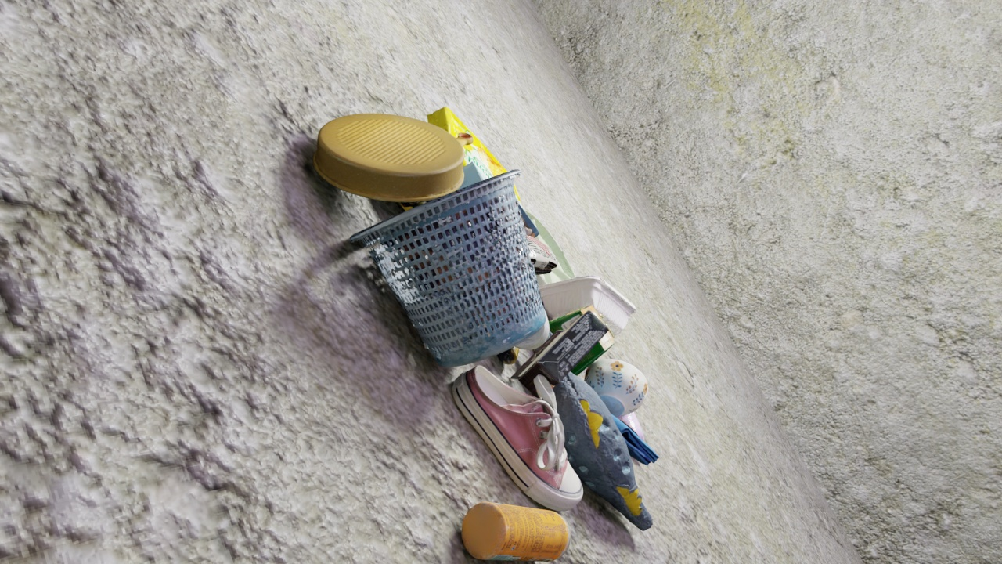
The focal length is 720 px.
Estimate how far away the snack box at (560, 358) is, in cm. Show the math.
Opposite edges: (526, 388), (598, 317)
Real size parallel to the image plane ~ 14.5 cm
Apparent size = sqrt((598 - 526)**2 + (388 - 317)**2) = 101 px
Distance from the camera = focal length * real size / apparent size = 720 * 14.5 / 101 = 103.4 cm
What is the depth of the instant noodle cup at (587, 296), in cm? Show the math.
Opposite edges: (539, 288), (633, 313)
Real size parallel to the image plane ~ 18.2 cm
Apparent size = sqrt((633 - 539)**2 + (313 - 288)**2) = 97 px
Distance from the camera = focal length * real size / apparent size = 720 * 18.2 / 97 = 135.1 cm
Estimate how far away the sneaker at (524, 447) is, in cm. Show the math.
Opposite edges: (477, 365), (579, 502)
Real size parallel to the image plane ~ 22.0 cm
Apparent size = sqrt((579 - 477)**2 + (502 - 365)**2) = 171 px
Distance from the camera = focal length * real size / apparent size = 720 * 22.0 / 171 = 92.6 cm
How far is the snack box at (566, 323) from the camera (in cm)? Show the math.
Opposite edges: (559, 317), (585, 369)
Real size parallel to the image plane ~ 9.9 cm
Apparent size = sqrt((585 - 559)**2 + (369 - 317)**2) = 58 px
Distance from the camera = focal length * real size / apparent size = 720 * 9.9 / 58 = 122.9 cm
